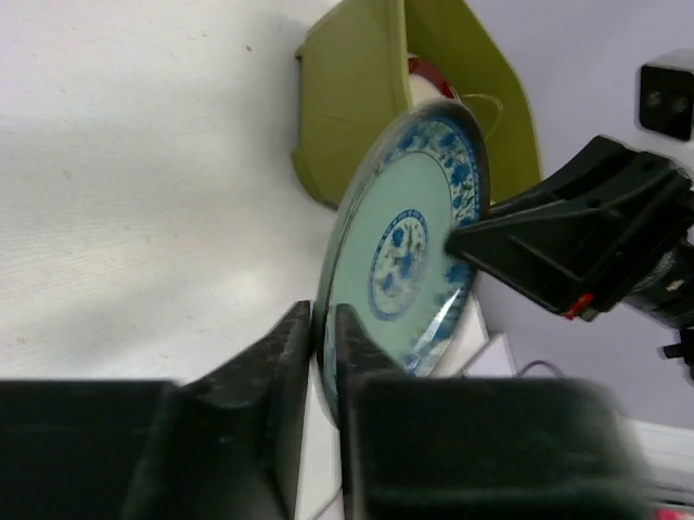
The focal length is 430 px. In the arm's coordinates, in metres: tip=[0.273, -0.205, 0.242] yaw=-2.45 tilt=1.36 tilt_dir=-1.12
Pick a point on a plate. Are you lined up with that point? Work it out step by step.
Plate: pixel (407, 239)
Going straight down, the gripper lands at: (84, 364)
Offset right in the image ≈ 0.059 m
Offset up in the image ≈ 0.048 m
Image right, in the arm's axes = (cos(yaw), sin(yaw)) = (cos(-2.45), sin(-2.45)) = (-0.770, -0.638)
Image up, in the arm's axes = (-sin(yaw), cos(yaw)) = (0.638, -0.770)
Move = offset right × image right + offset up × image up = 0.059 × (-0.770, -0.638) + 0.048 × (0.638, -0.770) = (-0.015, -0.075) m
New position = tip + move = (0.273, -0.205) + (-0.015, -0.075) = (0.258, -0.280) m
Distance to move = √((-0.015)² + (-0.075)²) = 0.076 m
Lined up (within 0.02 m)? 0.076 ≥ 0.02, so no
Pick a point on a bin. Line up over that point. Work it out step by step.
Bin: pixel (358, 98)
Going straight down, the gripper lands at: (84, 364)
Offset right in the image ≈ 0.146 m
Offset up in the image ≈ 0.255 m
Image right, in the arm's axes = (cos(yaw), sin(yaw)) = (cos(-2.45), sin(-2.45)) = (-0.770, -0.638)
Image up, in the arm's axes = (-sin(yaw), cos(yaw)) = (0.638, -0.770)
Move = offset right × image right + offset up × image up = 0.146 × (-0.770, -0.638) + 0.255 × (0.638, -0.770) = (0.050, -0.289) m
New position = tip + move = (0.273, -0.205) + (0.050, -0.289) = (0.323, -0.494) m
Distance to move = √(0.050² + (-0.289)²) = 0.293 m
Lined up before the move (within 0.02 m)? 0.293 ≥ 0.02, so no
